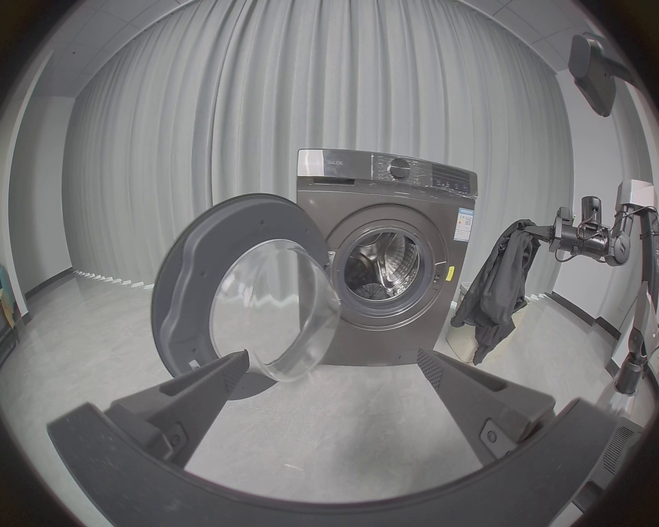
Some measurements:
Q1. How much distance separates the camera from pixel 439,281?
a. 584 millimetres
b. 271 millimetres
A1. a. 584 millimetres

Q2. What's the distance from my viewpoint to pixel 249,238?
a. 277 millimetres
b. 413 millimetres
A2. a. 277 millimetres

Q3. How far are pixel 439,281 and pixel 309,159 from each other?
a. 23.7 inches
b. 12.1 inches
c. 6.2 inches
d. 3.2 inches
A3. a. 23.7 inches

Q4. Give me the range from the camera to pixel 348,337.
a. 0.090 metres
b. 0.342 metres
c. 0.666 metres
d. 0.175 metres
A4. c. 0.666 metres

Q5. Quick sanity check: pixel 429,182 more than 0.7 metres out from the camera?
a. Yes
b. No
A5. b. No

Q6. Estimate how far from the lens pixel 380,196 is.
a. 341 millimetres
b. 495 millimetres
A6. b. 495 millimetres

